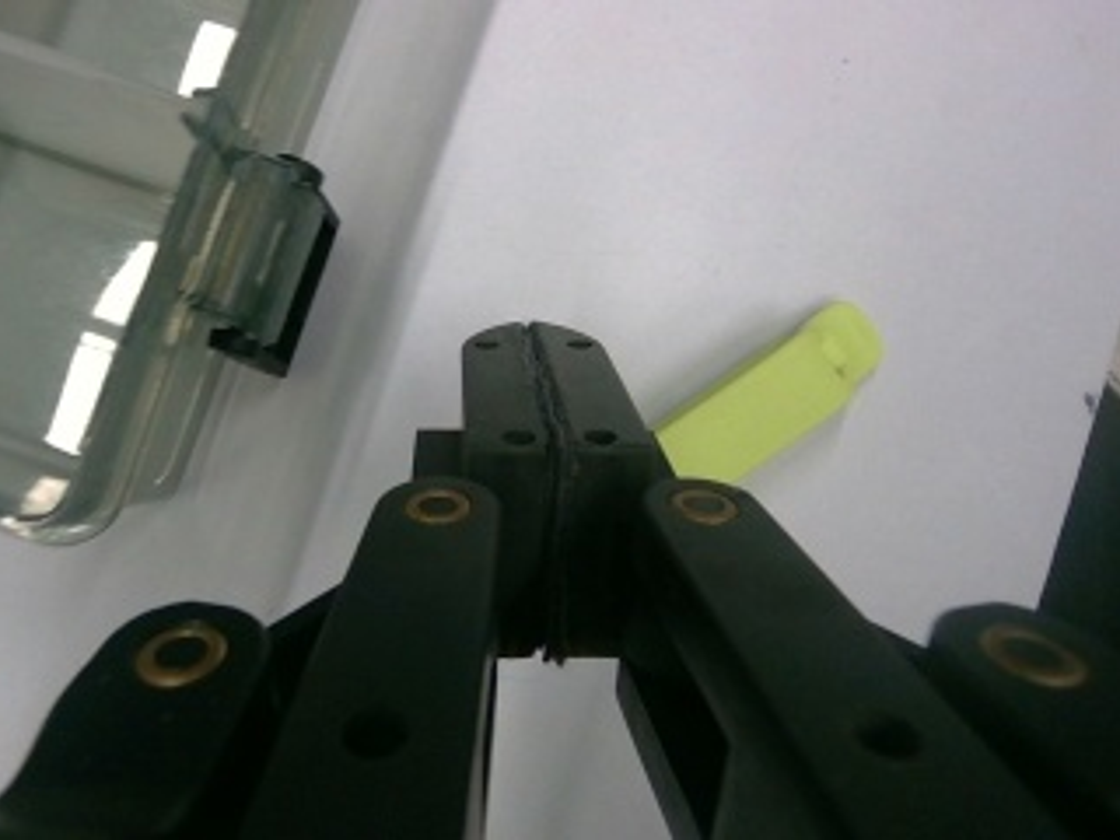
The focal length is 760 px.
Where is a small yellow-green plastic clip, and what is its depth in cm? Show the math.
Location: (785, 393)
Endpoints: (748, 360), (800, 435)
Span in pixels = √((800 - 748)² + (435 - 360)²) = 91 px
Actual span ≈ 1.4 cm
Depth = focal length · actual span / span in pixels = 760 · 1.4 / 91 = 11.7 cm
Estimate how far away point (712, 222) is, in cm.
12.9
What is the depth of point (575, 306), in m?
0.13
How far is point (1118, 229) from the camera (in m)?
0.13
